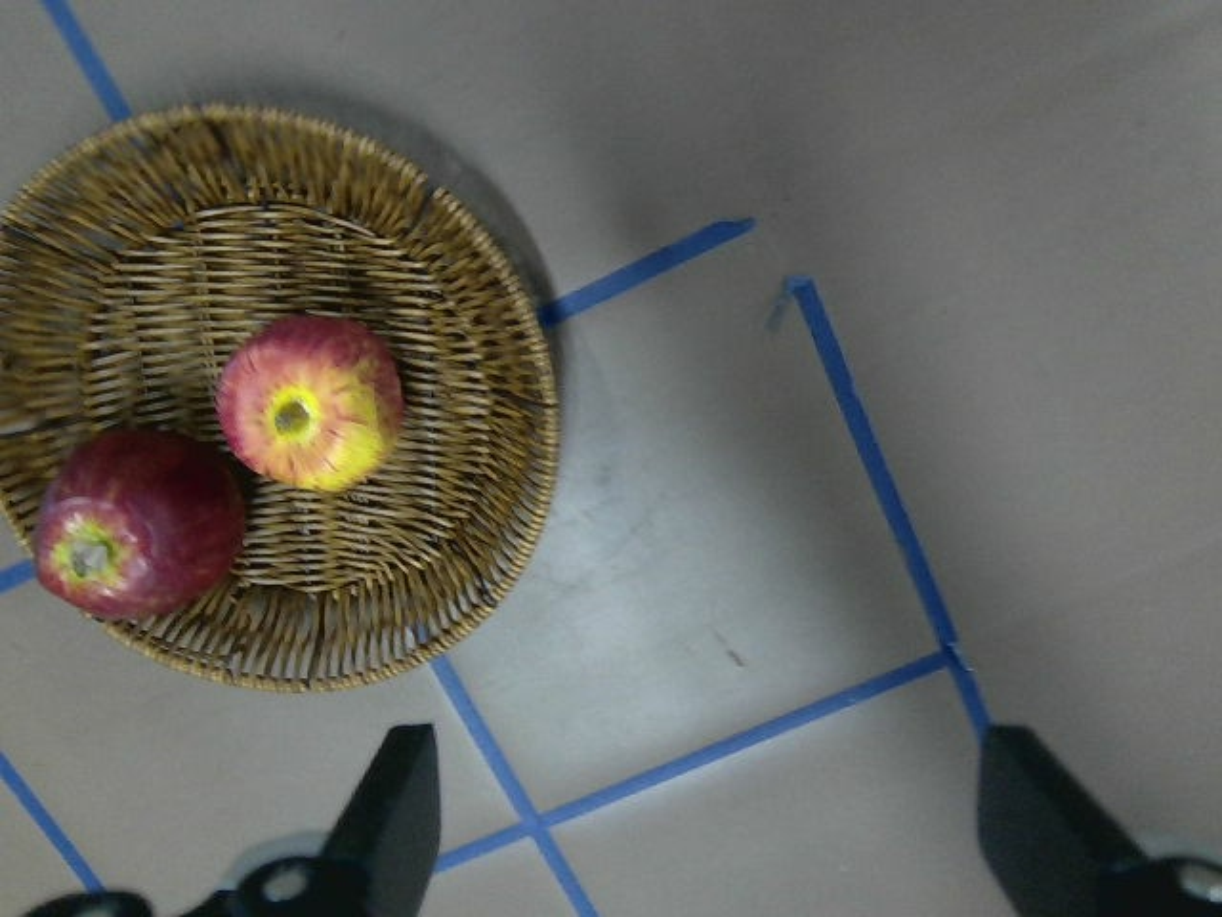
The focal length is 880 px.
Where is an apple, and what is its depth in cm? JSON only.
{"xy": [308, 392], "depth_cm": 33.7}
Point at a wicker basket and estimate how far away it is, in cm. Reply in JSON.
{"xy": [193, 224], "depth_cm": 38.0}
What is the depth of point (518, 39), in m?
0.368
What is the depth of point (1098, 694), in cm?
45.0
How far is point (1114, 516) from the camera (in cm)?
42.6
